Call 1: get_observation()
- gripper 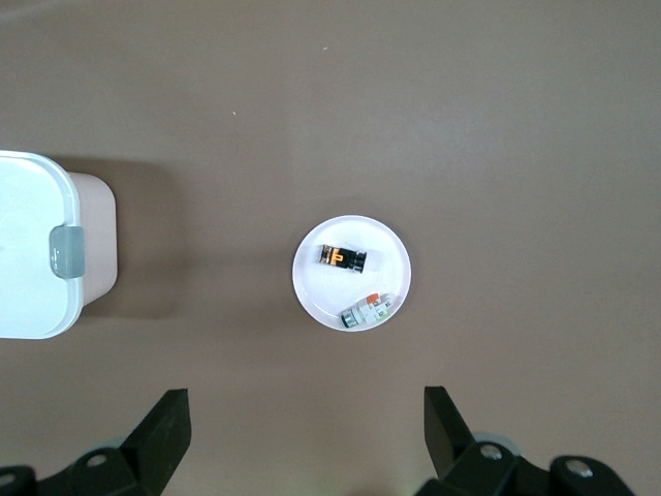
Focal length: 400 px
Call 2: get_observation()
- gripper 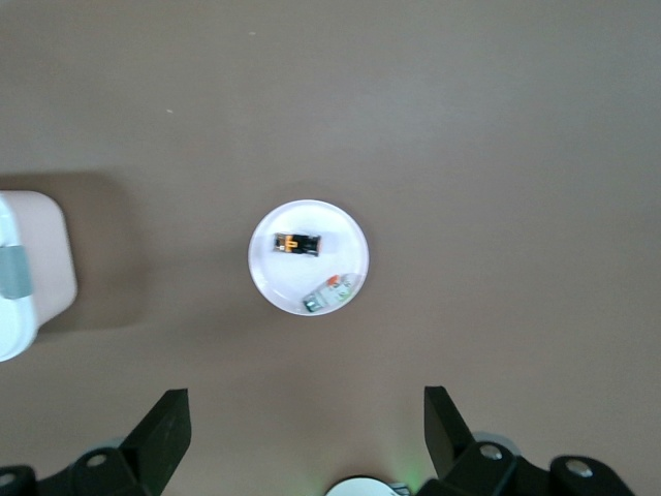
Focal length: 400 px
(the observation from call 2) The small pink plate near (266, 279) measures 19.0 centimeters across.
